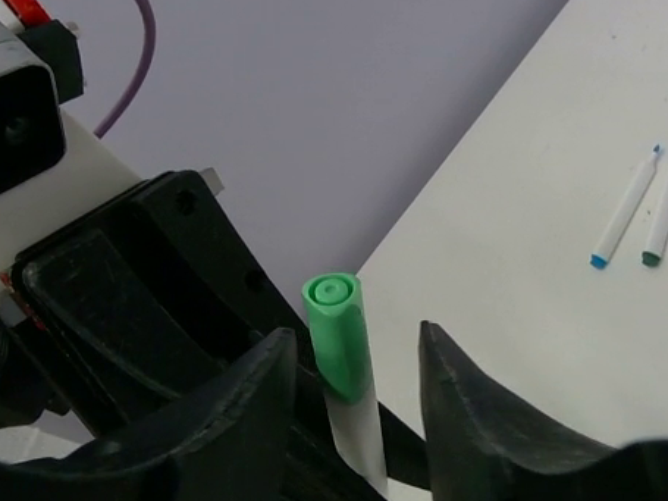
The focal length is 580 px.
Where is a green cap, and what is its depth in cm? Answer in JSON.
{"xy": [331, 294], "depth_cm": 12.6}
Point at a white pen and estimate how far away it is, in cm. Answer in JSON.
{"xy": [643, 177], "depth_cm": 46.4}
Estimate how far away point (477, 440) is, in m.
0.076
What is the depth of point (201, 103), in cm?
68.1
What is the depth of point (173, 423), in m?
0.085
